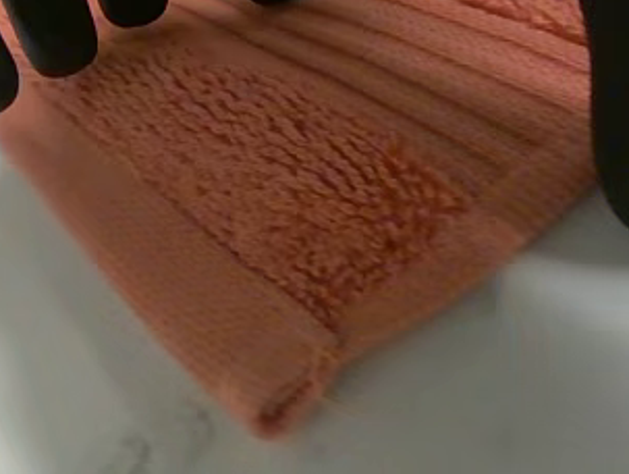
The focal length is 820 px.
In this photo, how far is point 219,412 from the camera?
109 millimetres

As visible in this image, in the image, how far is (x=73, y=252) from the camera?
0.142 metres

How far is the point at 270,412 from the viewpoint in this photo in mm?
104

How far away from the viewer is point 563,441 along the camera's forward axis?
0.092 meters

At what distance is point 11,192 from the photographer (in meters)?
0.162

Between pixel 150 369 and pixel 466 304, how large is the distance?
4.6 cm

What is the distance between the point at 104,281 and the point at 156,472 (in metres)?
0.036

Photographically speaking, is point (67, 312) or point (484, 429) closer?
point (484, 429)

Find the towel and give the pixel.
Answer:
[293,188]

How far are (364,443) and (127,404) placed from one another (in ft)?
0.119

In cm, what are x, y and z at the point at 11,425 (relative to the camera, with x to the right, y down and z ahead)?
(-4.6, 2.9, 12.2)

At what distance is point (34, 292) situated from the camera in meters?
0.139

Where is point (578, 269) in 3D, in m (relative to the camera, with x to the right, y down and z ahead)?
(0.032, 0.004, 0.105)

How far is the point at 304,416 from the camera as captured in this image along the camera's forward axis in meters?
0.104

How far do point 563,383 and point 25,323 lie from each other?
0.086m

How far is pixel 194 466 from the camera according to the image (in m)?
0.106
